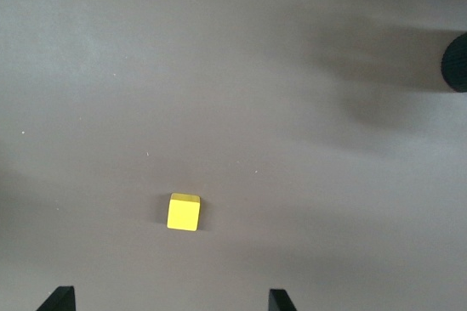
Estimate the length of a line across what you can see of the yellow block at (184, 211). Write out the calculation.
Actual span ≈ 4.9 cm
Edge pixels: (168, 210), (198, 213)
Span in pixels = √((198 - 168)² + (213 - 210)²) = 30 px
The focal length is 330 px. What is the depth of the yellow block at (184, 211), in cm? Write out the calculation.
Distance = focal length × actual span / span in pixels = 330 × 4.9 / 30 = 53.9 cm
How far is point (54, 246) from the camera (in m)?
0.61
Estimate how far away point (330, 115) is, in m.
0.55
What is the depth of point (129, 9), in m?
0.53
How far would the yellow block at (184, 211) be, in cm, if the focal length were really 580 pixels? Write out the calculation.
Distance = focal length × actual span / span in pixels = 580 × 4.9 / 30 = 94.7 cm
